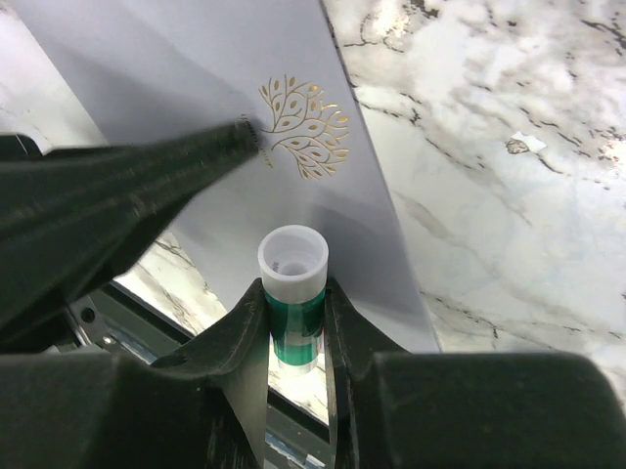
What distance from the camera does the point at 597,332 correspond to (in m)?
0.110

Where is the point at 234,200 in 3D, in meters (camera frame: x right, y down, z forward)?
(-0.031, -0.013, 0.144)

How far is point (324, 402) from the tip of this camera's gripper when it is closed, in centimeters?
11.1

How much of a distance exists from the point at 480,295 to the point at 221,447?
89mm

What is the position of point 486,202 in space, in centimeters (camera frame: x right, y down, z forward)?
(4.5, -0.9, 10.0)

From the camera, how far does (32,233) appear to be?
8.8 centimetres

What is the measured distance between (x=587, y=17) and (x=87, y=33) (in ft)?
0.451

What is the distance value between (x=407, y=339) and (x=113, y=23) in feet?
0.489

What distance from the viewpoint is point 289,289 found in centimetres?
10.6

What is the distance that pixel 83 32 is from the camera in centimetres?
12.4

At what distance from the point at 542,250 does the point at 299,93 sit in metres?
0.077

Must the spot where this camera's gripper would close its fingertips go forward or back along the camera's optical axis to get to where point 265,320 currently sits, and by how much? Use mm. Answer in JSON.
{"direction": "back", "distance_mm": 27}

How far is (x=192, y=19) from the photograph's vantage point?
103 millimetres

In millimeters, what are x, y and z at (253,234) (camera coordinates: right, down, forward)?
(-24, -1, 152)

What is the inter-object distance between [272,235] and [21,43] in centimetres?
12.6

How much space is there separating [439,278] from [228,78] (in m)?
0.089

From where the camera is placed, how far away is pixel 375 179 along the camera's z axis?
0.110 m

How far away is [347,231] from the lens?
12.8 cm

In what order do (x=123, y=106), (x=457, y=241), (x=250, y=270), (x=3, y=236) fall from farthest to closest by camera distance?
(x=250, y=270), (x=123, y=106), (x=457, y=241), (x=3, y=236)

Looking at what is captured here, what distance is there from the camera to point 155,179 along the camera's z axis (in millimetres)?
100

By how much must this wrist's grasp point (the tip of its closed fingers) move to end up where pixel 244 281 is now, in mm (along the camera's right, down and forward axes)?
(-27, 1, 29)

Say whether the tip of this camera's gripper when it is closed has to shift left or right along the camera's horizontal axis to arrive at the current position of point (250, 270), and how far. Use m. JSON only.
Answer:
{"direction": "left", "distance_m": 0.022}

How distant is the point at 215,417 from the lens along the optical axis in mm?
64

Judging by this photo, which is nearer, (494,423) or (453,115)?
(494,423)

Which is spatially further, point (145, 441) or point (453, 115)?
point (453, 115)

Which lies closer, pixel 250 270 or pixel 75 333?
pixel 75 333

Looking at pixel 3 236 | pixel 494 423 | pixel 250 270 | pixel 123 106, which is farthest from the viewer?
pixel 250 270
